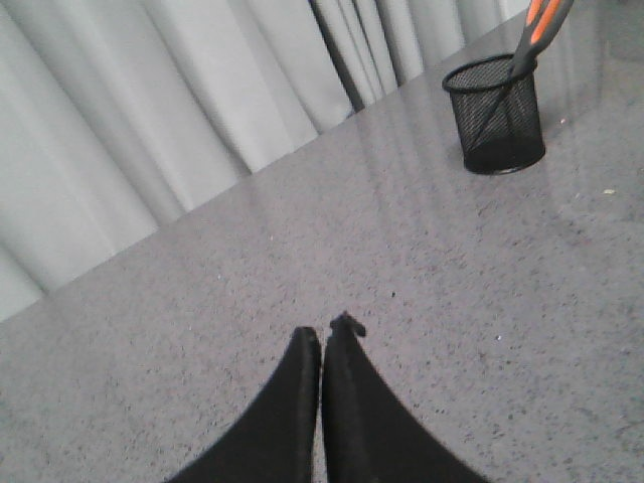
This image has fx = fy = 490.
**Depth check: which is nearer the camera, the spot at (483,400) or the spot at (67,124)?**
spot at (483,400)

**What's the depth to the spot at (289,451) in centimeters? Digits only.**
6.6

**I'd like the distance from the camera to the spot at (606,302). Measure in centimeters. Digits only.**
32.5

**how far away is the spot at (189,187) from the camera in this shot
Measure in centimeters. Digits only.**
66.8

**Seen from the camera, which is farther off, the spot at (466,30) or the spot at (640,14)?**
spot at (466,30)

